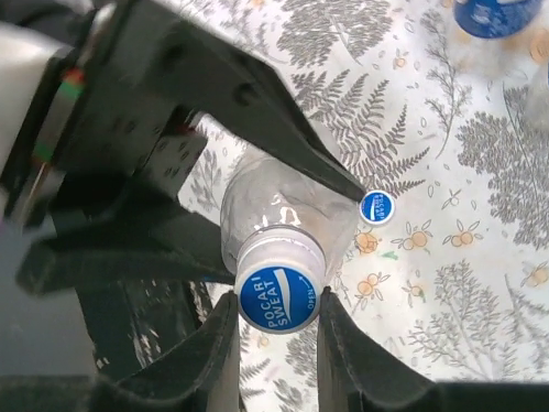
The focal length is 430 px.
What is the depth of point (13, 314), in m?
0.478
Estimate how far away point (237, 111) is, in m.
0.152
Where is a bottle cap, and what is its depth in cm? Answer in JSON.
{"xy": [278, 296], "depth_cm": 14.0}
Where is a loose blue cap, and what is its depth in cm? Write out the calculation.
Location: (377, 206)
Edge pixels: (377, 191), (377, 225)
Size in the image = 225 - 191 = 34 px
Actual size ≈ 2.8 cm
Depth = focal length * actual size / size in the image = 430 * 2.8 / 34 = 35.4 cm
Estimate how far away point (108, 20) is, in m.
0.119
